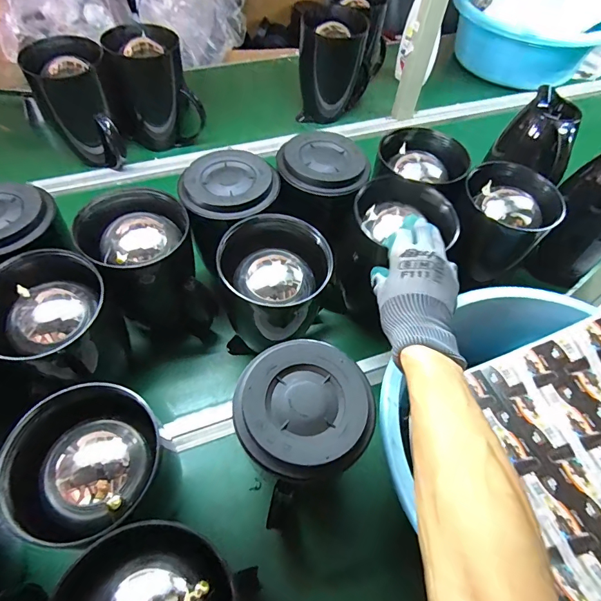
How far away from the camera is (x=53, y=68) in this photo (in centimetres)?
70.1

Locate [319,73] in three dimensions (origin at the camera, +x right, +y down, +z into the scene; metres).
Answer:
(0.038, -0.465, 0.865)

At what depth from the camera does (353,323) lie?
640 millimetres

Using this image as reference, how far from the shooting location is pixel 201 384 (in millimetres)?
595

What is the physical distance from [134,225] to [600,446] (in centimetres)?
59.1

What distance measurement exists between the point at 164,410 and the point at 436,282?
1.367 ft

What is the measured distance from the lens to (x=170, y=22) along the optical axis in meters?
1.27

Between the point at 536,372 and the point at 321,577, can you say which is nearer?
the point at 321,577

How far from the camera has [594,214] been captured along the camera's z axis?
64.0cm

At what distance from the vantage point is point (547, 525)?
15.32 inches

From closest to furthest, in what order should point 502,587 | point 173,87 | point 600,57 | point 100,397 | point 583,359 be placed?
point 502,587
point 100,397
point 583,359
point 173,87
point 600,57

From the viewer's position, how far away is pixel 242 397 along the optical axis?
1.128ft

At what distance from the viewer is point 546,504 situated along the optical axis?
405 millimetres

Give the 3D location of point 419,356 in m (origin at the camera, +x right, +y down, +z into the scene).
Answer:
(0.104, 0.051, 0.354)

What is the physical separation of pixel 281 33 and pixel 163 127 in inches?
39.06

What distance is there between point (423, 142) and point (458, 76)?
75.7 centimetres

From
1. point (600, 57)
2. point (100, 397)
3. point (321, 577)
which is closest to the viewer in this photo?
point (100, 397)

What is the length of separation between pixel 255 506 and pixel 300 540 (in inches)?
2.59

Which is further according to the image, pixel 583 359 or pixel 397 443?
pixel 583 359

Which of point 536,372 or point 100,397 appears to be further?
point 536,372

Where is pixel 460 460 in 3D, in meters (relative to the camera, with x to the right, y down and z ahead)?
(0.110, 0.111, 0.272)

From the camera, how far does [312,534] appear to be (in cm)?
45.5

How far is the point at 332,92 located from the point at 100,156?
495 millimetres
